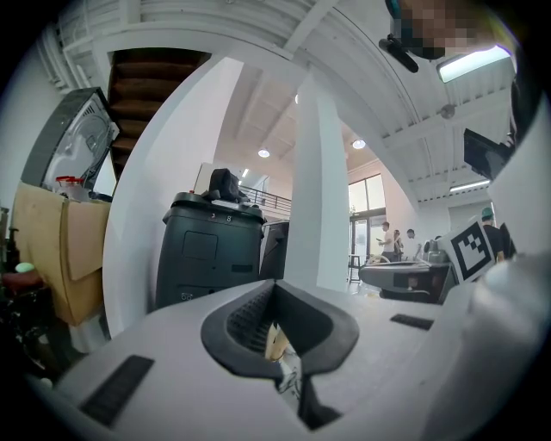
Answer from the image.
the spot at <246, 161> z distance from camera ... 5.78 meters.
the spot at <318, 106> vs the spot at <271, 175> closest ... The spot at <318, 106>.
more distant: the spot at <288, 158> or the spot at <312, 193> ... The spot at <288, 158>.
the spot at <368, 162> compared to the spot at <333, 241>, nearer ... The spot at <333, 241>.
